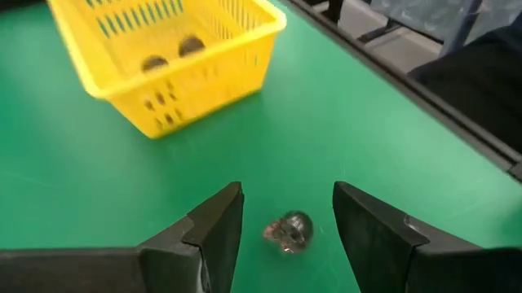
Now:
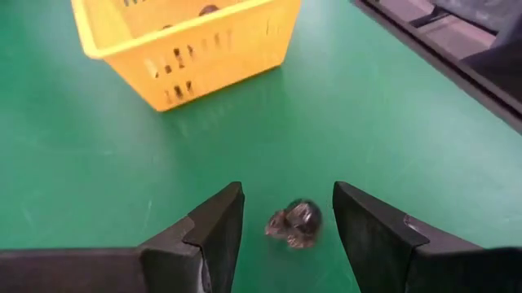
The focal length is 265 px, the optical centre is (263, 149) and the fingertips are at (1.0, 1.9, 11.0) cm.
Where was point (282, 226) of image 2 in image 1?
[277, 235]
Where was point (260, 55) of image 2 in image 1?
[241, 84]
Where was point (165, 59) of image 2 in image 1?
[159, 93]
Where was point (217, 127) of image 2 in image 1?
[205, 149]
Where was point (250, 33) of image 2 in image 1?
[233, 67]
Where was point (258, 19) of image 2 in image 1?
[240, 55]
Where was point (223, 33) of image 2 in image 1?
[211, 69]
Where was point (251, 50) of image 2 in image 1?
[233, 80]
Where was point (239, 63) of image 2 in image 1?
[223, 92]
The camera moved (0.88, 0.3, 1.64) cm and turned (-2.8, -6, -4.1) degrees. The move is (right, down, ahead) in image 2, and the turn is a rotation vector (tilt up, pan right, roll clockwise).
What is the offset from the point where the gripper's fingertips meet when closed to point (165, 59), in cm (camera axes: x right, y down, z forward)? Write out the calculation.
Match in image 1: (159, 93)
Lens distortion: small
With the camera's turn undone = (159, 93) rotated by (2.8, 6, 4.1) degrees = (193, 75)
Parallax in x = 193 - 165 = 28 px
Pixels from centre = 193 - 263 = -70 px
Depth = (focal length · move right - pixels from centre · move ahead) / parallax = (265 · 0.88 - (-70) · 1.64) / 28 = (233.2 - (-114.8)) / 28 = 348 / 28 = 12.4 cm
Right of the camera = (x - centre x) · depth / focal length = (165 - 263) · 12.4 / 265 = -4.6 cm
Down from the camera = (y - centre y) · depth / focal length = (59 - 149) · 12.4 / 265 = -4.2 cm
From the fingertips = (right, down, depth) - fingertips = (-4.6, -4.2, 12.4) - (1.0, 1.9, 11.0) = (-5.6, -6.1, 1.4) cm
Between the fingers? no
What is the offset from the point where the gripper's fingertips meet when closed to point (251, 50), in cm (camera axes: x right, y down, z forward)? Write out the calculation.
Match in image 1: (233, 80)
Lens distortion: small
With the camera's turn undone = (233, 80) rotated by (2.8, 6, 4.1) degrees = (266, 65)
Parallax in x = 266 - 251 = 15 px
Pixels from centre = 266 - 263 = 3 px
Depth = (focal length · move right - pixels from centre · move ahead) / parallax = (265 · 0.88 - 3 · 1.64) / 15 = (233.2 - 4.92) / 15 = 228.28 / 15 = 15.2 cm
Right of the camera = (x - centre x) · depth / focal length = (251 - 263) · 15.2 / 265 = -0.7 cm
Down from the camera = (y - centre y) · depth / focal length = (50 - 149) · 15.2 / 265 = -5.7 cm
From the fingertips = (right, down, depth) - fingertips = (-0.7, -5.7, 15.2) - (1.0, 1.9, 11.0) = (-1.7, -7.6, 4.2) cm
Between the fingers? no
